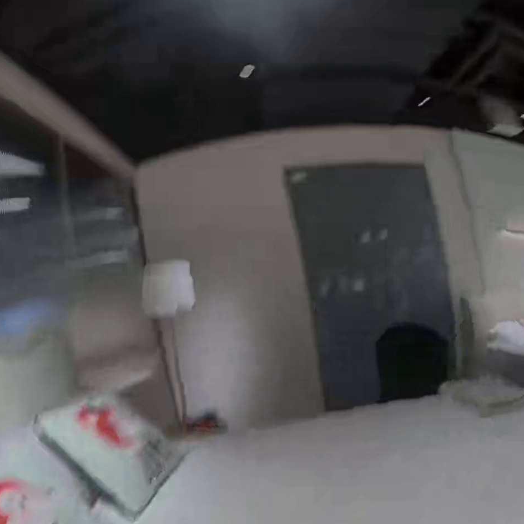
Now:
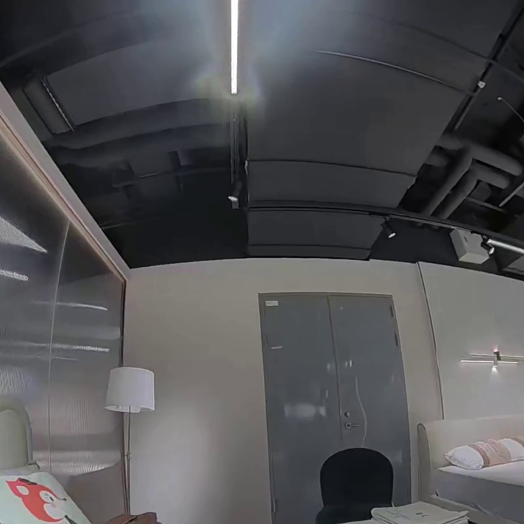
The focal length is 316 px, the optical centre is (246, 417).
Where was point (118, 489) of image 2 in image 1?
[166, 391]
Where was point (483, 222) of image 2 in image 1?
[514, 92]
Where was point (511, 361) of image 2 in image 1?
out of view
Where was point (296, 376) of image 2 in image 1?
[333, 250]
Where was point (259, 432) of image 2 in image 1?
[302, 311]
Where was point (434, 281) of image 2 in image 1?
[468, 149]
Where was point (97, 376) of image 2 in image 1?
[126, 282]
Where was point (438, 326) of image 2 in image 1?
[475, 196]
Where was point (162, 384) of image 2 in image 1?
[198, 275]
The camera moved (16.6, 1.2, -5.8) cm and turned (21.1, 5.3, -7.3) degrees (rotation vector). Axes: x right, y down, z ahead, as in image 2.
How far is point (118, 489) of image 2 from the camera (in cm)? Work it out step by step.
Match in image 1: (166, 391)
Lens distortion: too large to triangulate
Depth: about 258.4 cm
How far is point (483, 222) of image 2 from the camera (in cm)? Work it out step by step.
Match in image 1: (514, 92)
Lens distortion: too large to triangulate
Depth: about 299.1 cm
